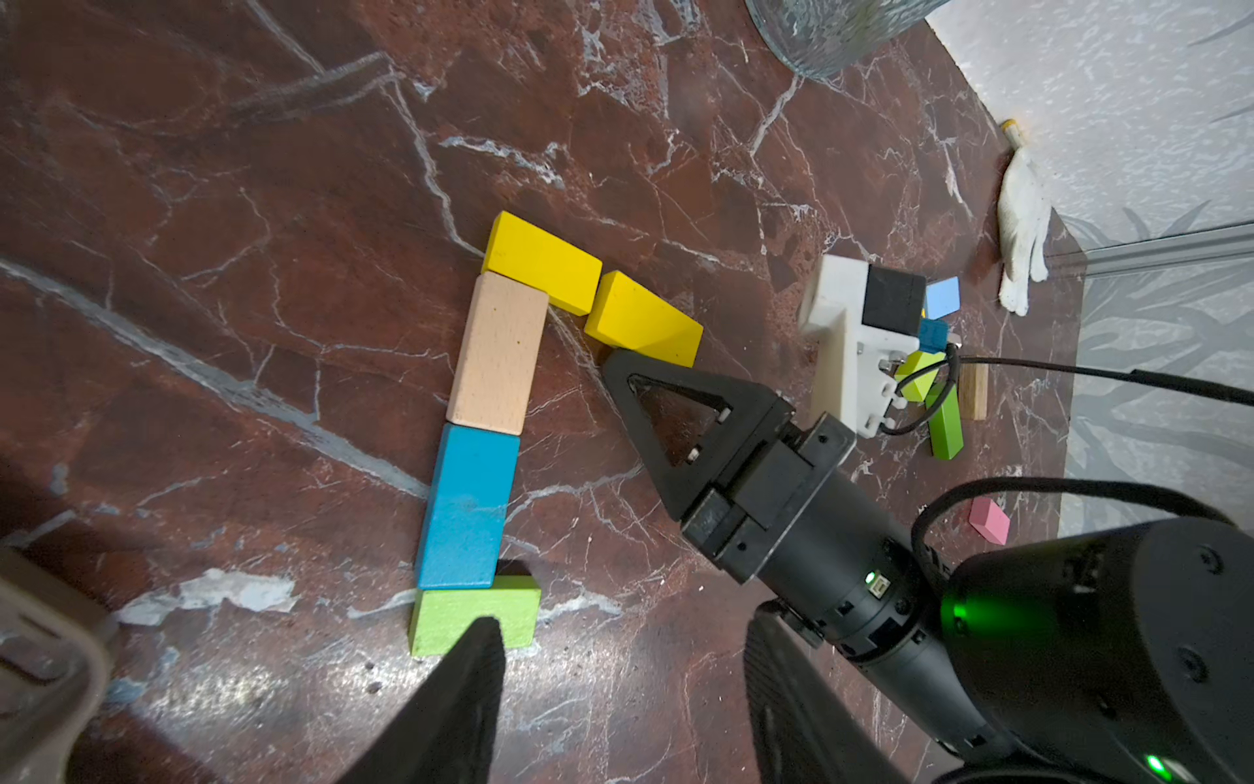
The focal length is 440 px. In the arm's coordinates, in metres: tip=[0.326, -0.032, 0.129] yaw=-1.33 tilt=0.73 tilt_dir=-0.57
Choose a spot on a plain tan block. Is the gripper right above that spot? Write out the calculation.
Plain tan block: pixel (498, 354)
Spot straight below the gripper: (490, 523)
Error right in the picture: about 0.003 m
Error up in the picture: about 0.065 m
Picture right, in the arm's axes = (cos(yaw), sin(yaw)) = (cos(-1.33), sin(-1.33)) = (0.238, -0.971)
Picture up, in the arm's axes = (-sin(yaw), cos(yaw)) = (0.971, 0.238)
Move = error right * picture right + error up * picture up = 0.003 * (0.238, -0.971) + 0.065 * (0.971, 0.238) = (0.064, 0.013) m
New position = tip + move = (0.326, -0.032) + (0.064, 0.013) = (0.390, -0.019) m
Distance to move = sqrt(0.064^2 + 0.013^2) = 0.065 m
Lined up (within 0.02 m)? 0.065 >= 0.02, so no
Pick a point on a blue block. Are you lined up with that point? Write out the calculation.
Blue block: pixel (467, 504)
Spot straight below the gripper: (490, 523)
Error right in the picture: about -0.009 m
Error up in the picture: about 0.008 m
Picture right, in the arm's axes = (cos(yaw), sin(yaw)) = (cos(-1.33), sin(-1.33)) = (0.238, -0.971)
Picture up, in the arm's axes = (-sin(yaw), cos(yaw)) = (0.971, 0.238)
Move = error right * picture right + error up * picture up = -0.009 * (0.238, -0.971) + 0.008 * (0.971, 0.238) = (0.006, 0.011) m
New position = tip + move = (0.326, -0.032) + (0.006, 0.011) = (0.332, -0.021) m
Distance to move = sqrt(0.006^2 + 0.011^2) = 0.013 m
Lined up (within 0.02 m)? 0.013 < 0.02, so yes
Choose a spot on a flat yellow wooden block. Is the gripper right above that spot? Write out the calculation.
Flat yellow wooden block: pixel (642, 316)
Spot straight below the gripper: (490, 523)
Error right in the picture: about 0.075 m
Error up in the picture: about 0.086 m
Picture right, in the arm's axes = (cos(yaw), sin(yaw)) = (cos(-1.33), sin(-1.33)) = (0.238, -0.971)
Picture up, in the arm's axes = (-sin(yaw), cos(yaw)) = (0.971, 0.238)
Move = error right * picture right + error up * picture up = 0.075 * (0.238, -0.971) + 0.086 * (0.971, 0.238) = (0.101, -0.052) m
New position = tip + move = (0.326, -0.032) + (0.101, -0.052) = (0.427, -0.084) m
Distance to move = sqrt(0.101^2 + (-0.052)^2) = 0.114 m
Lined up (within 0.02 m)? 0.114 >= 0.02, so no
